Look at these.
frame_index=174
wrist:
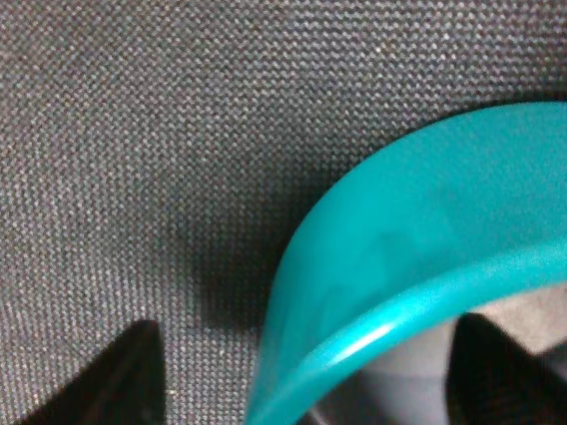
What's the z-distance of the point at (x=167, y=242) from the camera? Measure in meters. About 0.133m.
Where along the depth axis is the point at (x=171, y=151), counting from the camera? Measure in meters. About 0.124m.
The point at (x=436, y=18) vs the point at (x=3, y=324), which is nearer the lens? The point at (x=436, y=18).
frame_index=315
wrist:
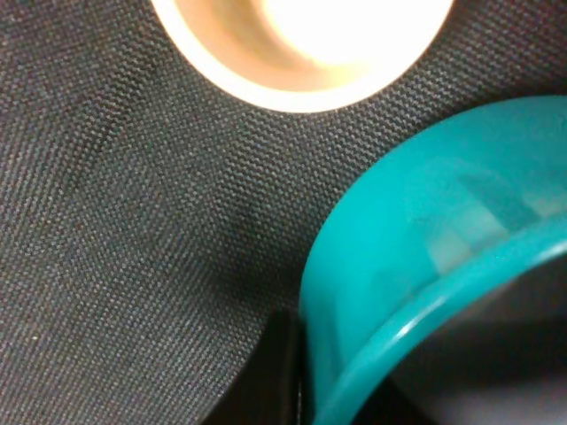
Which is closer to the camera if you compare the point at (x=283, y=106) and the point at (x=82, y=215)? The point at (x=283, y=106).
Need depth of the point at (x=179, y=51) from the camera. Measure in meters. About 0.137m.
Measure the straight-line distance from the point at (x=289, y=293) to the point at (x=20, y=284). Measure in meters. About 0.082m.
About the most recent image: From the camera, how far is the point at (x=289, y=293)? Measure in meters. About 0.162m.
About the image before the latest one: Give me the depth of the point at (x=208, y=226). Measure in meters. About 0.131m.
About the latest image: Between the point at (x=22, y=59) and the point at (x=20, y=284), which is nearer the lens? The point at (x=22, y=59).
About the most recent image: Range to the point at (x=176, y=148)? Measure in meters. About 0.147m.
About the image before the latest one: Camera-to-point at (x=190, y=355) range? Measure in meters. About 0.146m.
